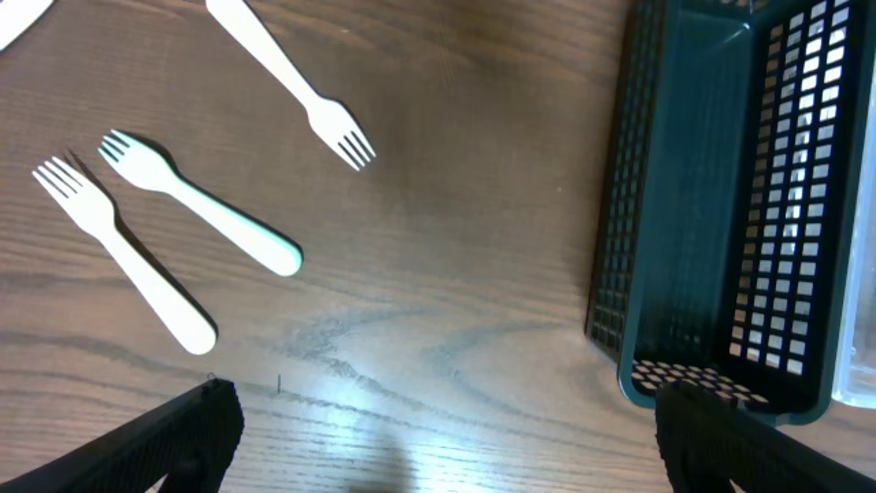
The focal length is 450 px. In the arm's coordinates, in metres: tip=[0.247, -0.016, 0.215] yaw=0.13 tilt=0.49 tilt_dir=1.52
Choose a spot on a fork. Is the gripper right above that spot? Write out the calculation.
Fork: at (86, 204)
Spot straight below the gripper: (409, 301)
Error right in the picture ≈ -0.221 m
Error up in the picture ≈ 0.065 m
Picture right, in the arm's axes = (cos(yaw), sin(yaw)) = (cos(0.13), sin(0.13)) = (0.992, 0.130)
Picture up, in the arm's axes = (-sin(yaw), cos(yaw)) = (-0.130, 0.992)
Move = error right × picture right + error up × picture up = -0.221 × (0.992, 0.130) + 0.065 × (-0.130, 0.992) = (-0.228, 0.036) m
Goal = tip + move = (0.247, -0.016) + (-0.228, 0.036) = (0.019, 0.020) m
Length of the move = √((-0.228)² + 0.036²) = 0.231 m
Lined up (within 0.02 m)? 0.231 ≥ 0.02, so no
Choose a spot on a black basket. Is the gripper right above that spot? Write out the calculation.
Black basket: at (734, 169)
Spot straight below the gripper: (409, 301)
Error right in the picture ≈ 0.247 m
Error up in the picture ≈ 0.103 m
Picture right, in the arm's axes = (cos(yaw), sin(yaw)) = (cos(0.13), sin(0.13)) = (0.992, 0.130)
Picture up, in the arm's axes = (-sin(yaw), cos(yaw)) = (-0.130, 0.992)
Move = error right × picture right + error up × picture up = 0.247 × (0.992, 0.130) + 0.103 × (-0.130, 0.992) = (0.232, 0.134) m
Goal = tip + move = (0.247, -0.016) + (0.232, 0.134) = (0.479, 0.118) m
Length of the move = √(0.232² + 0.134²) = 0.268 m
Lined up (within 0.02 m)? 0.268 ≥ 0.02, so no
